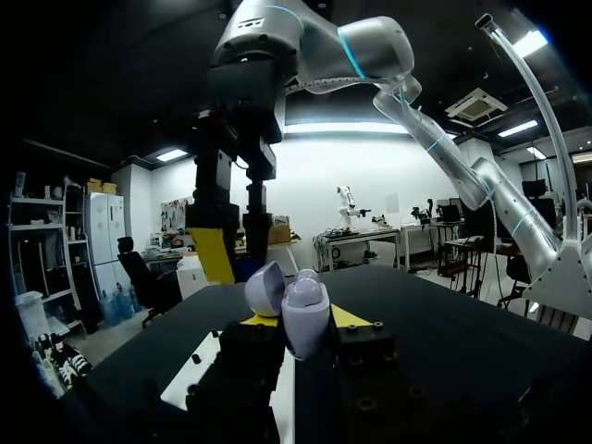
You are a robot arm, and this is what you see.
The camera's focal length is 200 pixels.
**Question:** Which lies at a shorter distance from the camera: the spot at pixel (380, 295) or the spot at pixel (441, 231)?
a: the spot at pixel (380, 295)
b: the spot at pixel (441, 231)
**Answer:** a

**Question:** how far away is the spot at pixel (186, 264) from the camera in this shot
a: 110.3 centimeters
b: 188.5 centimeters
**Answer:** b

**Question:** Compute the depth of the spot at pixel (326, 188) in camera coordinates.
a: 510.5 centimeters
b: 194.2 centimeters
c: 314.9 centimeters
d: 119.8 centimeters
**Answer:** c

